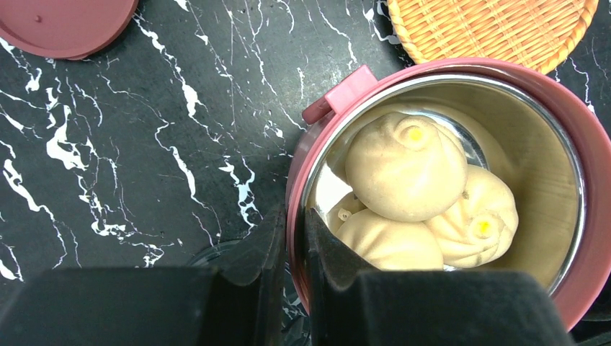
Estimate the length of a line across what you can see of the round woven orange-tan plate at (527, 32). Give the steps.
Actual span ≈ 15.7 cm
Opposite edges: (398, 36), (583, 36)
Span in the image = 583 - 398 = 185 px
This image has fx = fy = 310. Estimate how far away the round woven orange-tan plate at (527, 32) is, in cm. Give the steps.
Distance from the camera = focal length * actual span / span in the image = 310 * 15.7 / 185 = 26.3 cm
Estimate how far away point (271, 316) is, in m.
0.079
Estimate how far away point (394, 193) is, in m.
0.139
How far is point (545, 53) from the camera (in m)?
0.264
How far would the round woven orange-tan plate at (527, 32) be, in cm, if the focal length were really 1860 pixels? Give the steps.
Distance from the camera = focal length * actual span / span in the image = 1860 * 15.7 / 185 = 157.8 cm
